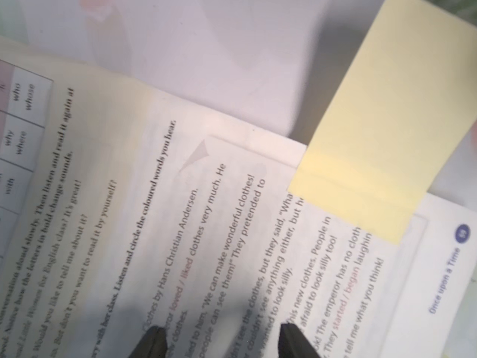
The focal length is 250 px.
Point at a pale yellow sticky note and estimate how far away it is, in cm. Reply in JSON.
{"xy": [430, 68], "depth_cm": 9.9}
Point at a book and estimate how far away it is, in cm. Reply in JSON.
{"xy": [84, 211], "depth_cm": 11.5}
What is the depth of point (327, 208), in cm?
11.1
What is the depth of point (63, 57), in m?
0.119
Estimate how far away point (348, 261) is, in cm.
11.2
